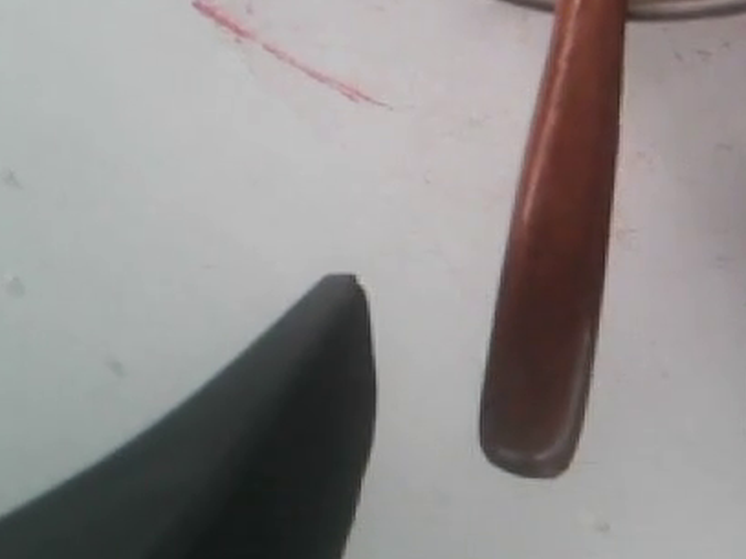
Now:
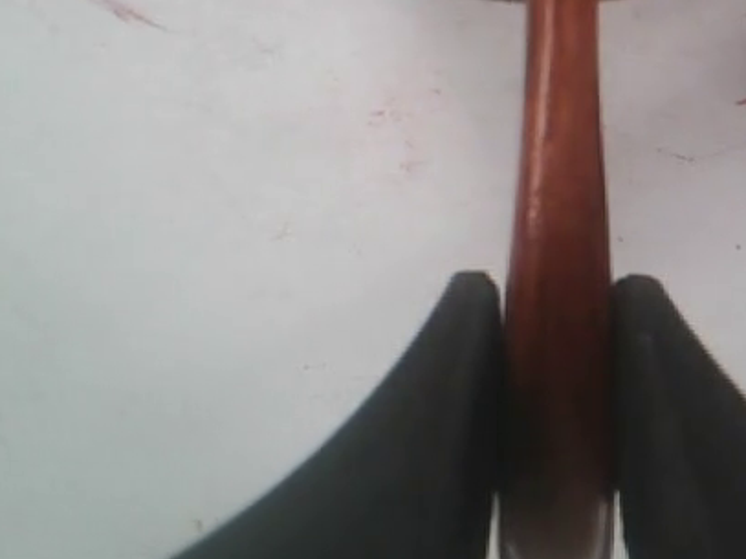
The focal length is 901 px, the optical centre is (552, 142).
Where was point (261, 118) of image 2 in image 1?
[474, 188]
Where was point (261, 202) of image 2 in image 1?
[480, 272]
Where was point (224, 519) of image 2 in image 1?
out of view
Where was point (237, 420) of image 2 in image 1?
[472, 499]
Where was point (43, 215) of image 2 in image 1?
[297, 284]
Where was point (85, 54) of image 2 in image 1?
[324, 134]
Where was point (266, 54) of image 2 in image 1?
[475, 125]
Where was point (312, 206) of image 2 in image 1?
hidden
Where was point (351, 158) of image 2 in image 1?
hidden
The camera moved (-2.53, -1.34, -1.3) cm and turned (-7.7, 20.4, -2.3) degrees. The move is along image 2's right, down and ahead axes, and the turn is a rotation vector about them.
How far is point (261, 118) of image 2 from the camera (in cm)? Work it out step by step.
Same point in image 1: (474, 188)
Lens distortion: small
With the camera's turn undone = (474, 188) rotated by (7.7, -20.4, 2.3) degrees = (125, 53)
Parallax in x = 125 − 261 = -136 px
Pixels from centre = 125 − 552 = -427 px
Depth = (focal length × move right − pixels from centre × move ahead) ÷ parallax = (901 × (-2.53) − (-427) × (-1.3)) ÷ (-136) = (-2279.53 − 555.1) ÷ (-136) = -2834.63 ÷ (-136) = 20.8 cm
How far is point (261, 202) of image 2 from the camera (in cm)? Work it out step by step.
Same point in image 1: (480, 272)
Lens distortion: small
With the camera's turn undone = (480, 272) rotated by (7.7, -20.4, 2.3) degrees = (131, 145)
Parallax in x = 131 − 261 = -130 px
Pixels from centre = 131 − 552 = -421 px
Depth = (focal length × move right − pixels from centre × move ahead) ÷ parallax = (901 × (-2.53) − (-421) × (-1.3)) ÷ (-130) = (-2279.53 − 547.3) ÷ (-130) = -2826.83 ÷ (-130) = 21.7 cm
